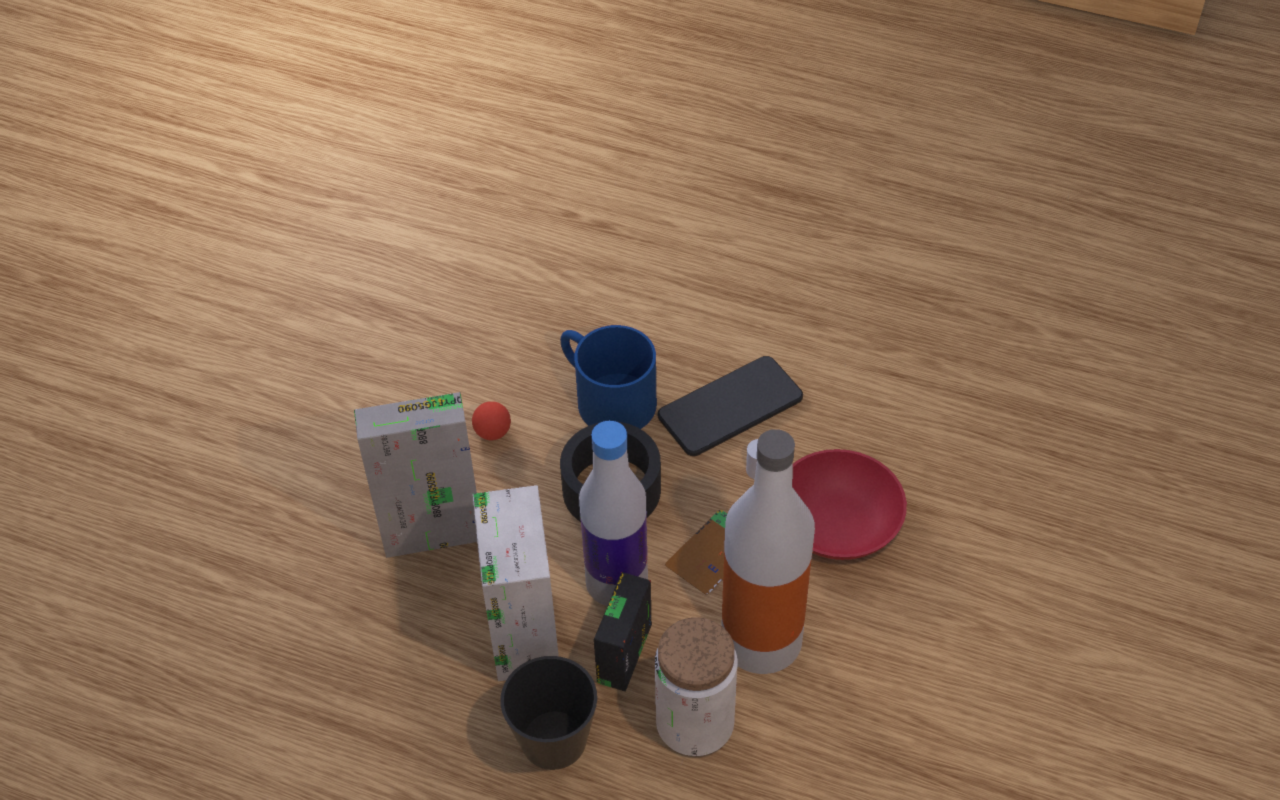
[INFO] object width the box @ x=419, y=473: 0.3 feet
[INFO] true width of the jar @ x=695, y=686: 0.2 feet
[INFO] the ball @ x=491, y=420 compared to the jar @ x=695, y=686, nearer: The jar
